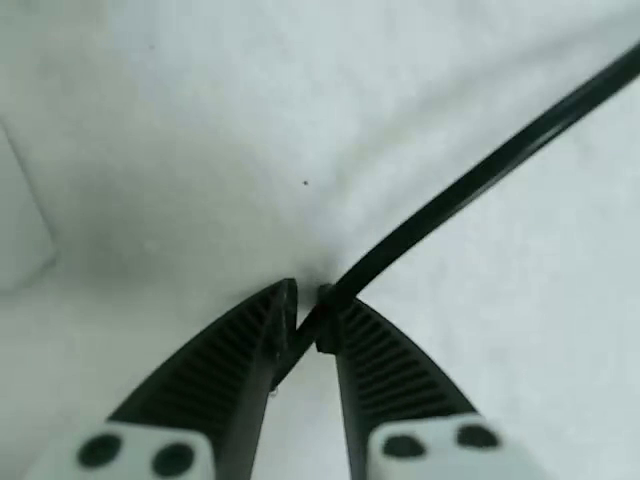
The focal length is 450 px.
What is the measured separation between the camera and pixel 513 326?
0.399 feet

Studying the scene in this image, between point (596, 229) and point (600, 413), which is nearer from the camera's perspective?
point (596, 229)

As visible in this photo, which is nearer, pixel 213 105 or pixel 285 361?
pixel 213 105

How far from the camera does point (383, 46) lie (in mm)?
93

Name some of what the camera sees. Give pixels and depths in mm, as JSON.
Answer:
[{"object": "thin black lead", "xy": [470, 180], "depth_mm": 96}]

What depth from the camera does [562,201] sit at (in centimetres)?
10.6

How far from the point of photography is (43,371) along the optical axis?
0.13m

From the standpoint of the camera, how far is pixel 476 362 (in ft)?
0.42

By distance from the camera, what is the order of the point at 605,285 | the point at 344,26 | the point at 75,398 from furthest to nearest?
the point at 75,398, the point at 605,285, the point at 344,26

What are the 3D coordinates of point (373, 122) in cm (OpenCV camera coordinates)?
(1.0, -2.6, 9.9)

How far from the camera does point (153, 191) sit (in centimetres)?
10.7

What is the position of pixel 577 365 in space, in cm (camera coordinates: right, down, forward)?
(6.9, 3.5, 12.7)

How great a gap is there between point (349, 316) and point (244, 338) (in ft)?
0.08

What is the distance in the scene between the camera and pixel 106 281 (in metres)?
0.12

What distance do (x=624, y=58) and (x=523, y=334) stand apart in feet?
0.23

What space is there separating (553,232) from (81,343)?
129 millimetres

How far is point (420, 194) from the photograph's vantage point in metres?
0.11

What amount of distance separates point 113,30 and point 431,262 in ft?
0.29
